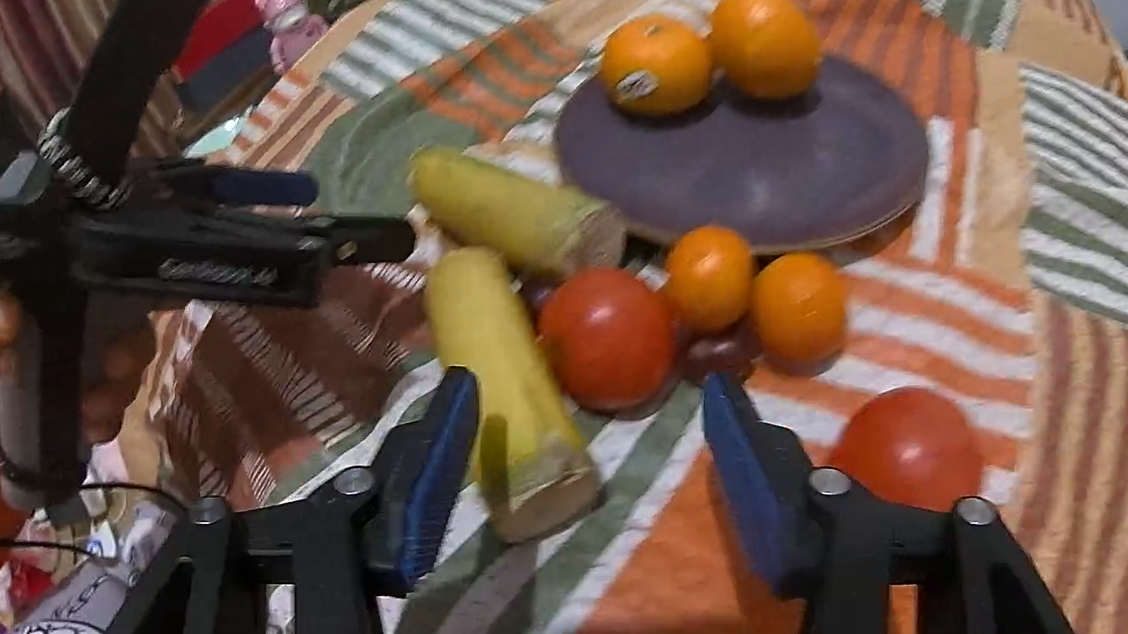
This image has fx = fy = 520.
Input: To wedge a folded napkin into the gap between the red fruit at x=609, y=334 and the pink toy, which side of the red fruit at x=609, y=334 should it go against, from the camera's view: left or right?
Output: left
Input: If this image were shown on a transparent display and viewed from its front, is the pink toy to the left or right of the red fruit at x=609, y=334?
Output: left
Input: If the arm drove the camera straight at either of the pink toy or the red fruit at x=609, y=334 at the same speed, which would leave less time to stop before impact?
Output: the red fruit
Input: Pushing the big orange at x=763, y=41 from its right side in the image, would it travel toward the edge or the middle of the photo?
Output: the middle
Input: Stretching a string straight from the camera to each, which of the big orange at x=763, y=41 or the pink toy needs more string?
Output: the pink toy
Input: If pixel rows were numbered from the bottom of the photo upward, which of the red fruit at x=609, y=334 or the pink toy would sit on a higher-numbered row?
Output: the pink toy
